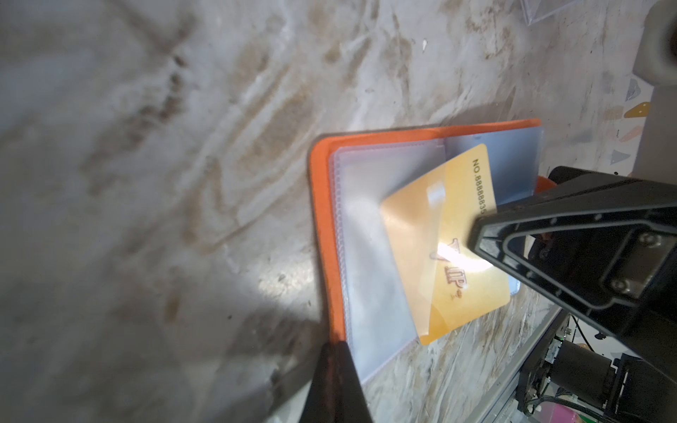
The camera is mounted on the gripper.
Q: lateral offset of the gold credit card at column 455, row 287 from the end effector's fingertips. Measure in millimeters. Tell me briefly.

Looks like 63 mm right.

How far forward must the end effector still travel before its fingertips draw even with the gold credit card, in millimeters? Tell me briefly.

About 32 mm.

